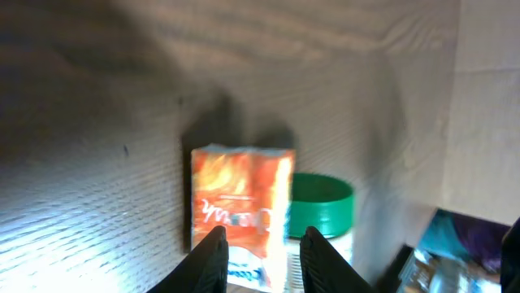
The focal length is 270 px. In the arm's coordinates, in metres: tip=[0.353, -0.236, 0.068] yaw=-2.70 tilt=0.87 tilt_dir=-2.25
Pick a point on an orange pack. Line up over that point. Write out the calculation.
Orange pack: pixel (242, 175)
Where the gripper would land: (162, 196)
Gap right in the image ≈ 0.023 m
Gap up in the image ≈ 0.014 m
Image right, in the arm's axes = (cos(yaw), sin(yaw)) = (cos(-2.70), sin(-2.70)) = (-0.904, -0.427)
Image up, in the arm's axes = (-sin(yaw), cos(yaw)) = (0.427, -0.904)
Move = gap right × image right + gap up × image up = 0.023 × (-0.904, -0.427) + 0.014 × (0.427, -0.904) = (-0.015, -0.022) m
New position = tip + move = (0.353, -0.236) + (-0.015, -0.022) = (0.338, -0.258) m
Distance to move = √((-0.015)² + (-0.022)²) = 0.027 m
Lined up before moving (within 0.02 m)? 0.027 ≥ 0.02, so no
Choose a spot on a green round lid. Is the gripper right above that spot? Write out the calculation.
Green round lid: pixel (322, 204)
Where the gripper would land: (162, 196)
Gap right in the image ≈ 0.067 m
Gap up in the image ≈ -0.006 m
Image right, in the arm's axes = (cos(yaw), sin(yaw)) = (cos(-2.70), sin(-2.70)) = (-0.904, -0.427)
Image up, in the arm's axes = (-sin(yaw), cos(yaw)) = (0.427, -0.904)
Move = gap right × image right + gap up × image up = 0.067 × (-0.904, -0.427) + (-0.006) × (0.427, -0.904) = (-0.063, -0.023) m
New position = tip + move = (0.353, -0.236) + (-0.063, -0.023) = (0.290, -0.259) m
Distance to move = √((-0.063)² + (-0.023)²) = 0.067 m
Lined up (within 0.02 m)? 0.067 ≥ 0.02, so no
